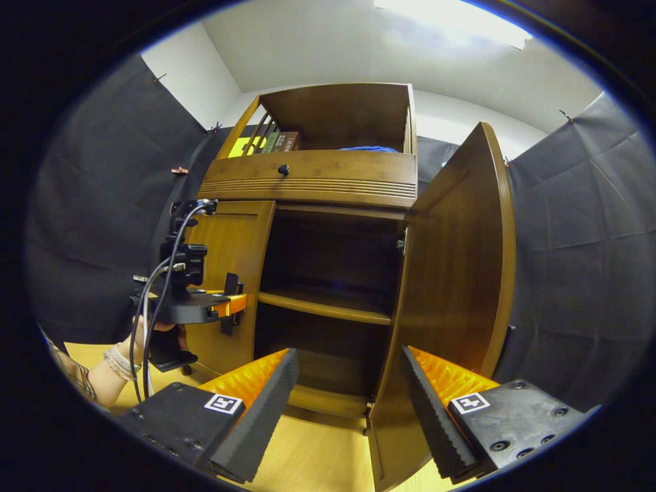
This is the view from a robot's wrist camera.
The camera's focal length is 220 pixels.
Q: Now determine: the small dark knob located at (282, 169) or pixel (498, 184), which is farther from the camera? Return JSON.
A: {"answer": "small dark knob located at (282, 169)"}
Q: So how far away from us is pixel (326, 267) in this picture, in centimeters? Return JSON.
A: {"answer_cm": 74.6}
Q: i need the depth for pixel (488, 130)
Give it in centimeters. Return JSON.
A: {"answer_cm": 10.4}
